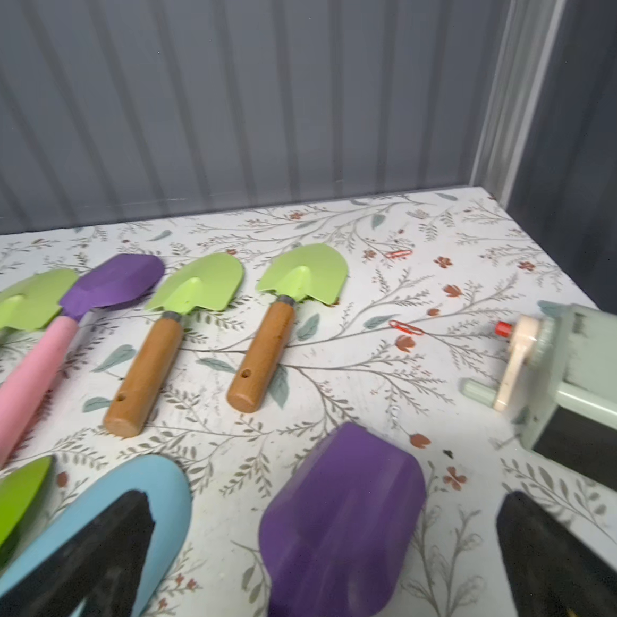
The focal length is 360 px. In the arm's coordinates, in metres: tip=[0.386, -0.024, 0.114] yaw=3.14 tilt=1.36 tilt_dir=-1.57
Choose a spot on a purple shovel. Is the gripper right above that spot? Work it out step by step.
Purple shovel: at (341, 515)
Spot straight below the gripper: (334, 606)
Error right in the picture ~ 0.004 m
Error up in the picture ~ 0.033 m
Picture right, in the arm's axes = (cos(yaw), sin(yaw)) = (cos(3.14), sin(3.14)) = (-1.000, 0.002)
Picture up, in the arm's axes = (-sin(yaw), cos(yaw)) = (-0.002, -1.000)
Move = error right * picture right + error up * picture up = 0.004 * (-1.000, 0.002) + 0.033 * (-0.002, -1.000) = (-0.004, -0.033) m
Target = tip + move = (0.386, -0.024) + (-0.004, -0.033) = (0.382, -0.057) m
Length of the move = sqrt((-0.004)**2 + (-0.033)**2) = 0.033 m
Lined up (within 0.02 m)? 0.033 >= 0.02, so no
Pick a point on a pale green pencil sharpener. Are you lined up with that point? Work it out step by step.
Pale green pencil sharpener: at (607, 417)
Spot straight below the gripper: (334, 606)
Error right in the picture ~ 0.128 m
Error up in the picture ~ 0.059 m
Picture right, in the arm's axes = (cos(yaw), sin(yaw)) = (cos(3.14), sin(3.14)) = (-1.000, 0.002)
Picture up, in the arm's axes = (-sin(yaw), cos(yaw)) = (-0.002, -1.000)
Move = error right * picture right + error up * picture up = 0.128 * (-1.000, 0.002) + 0.059 * (-0.002, -1.000) = (-0.128, -0.059) m
Target = tip + move = (0.386, -0.024) + (-0.128, -0.059) = (0.258, -0.083) m
Length of the move = sqrt((-0.128)**2 + (-0.059)**2) = 0.141 m
Lined up (within 0.02 m)? 0.141 >= 0.02, so no
